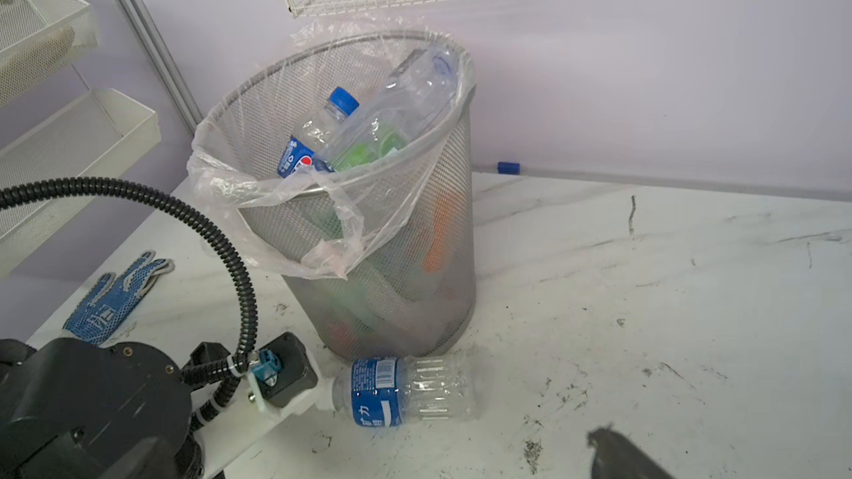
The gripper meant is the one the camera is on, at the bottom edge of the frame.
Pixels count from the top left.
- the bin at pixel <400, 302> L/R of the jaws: Right
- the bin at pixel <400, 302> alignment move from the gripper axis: 1.1 inches to the right; 7.0 inches down
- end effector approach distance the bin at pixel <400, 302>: 10.8 inches
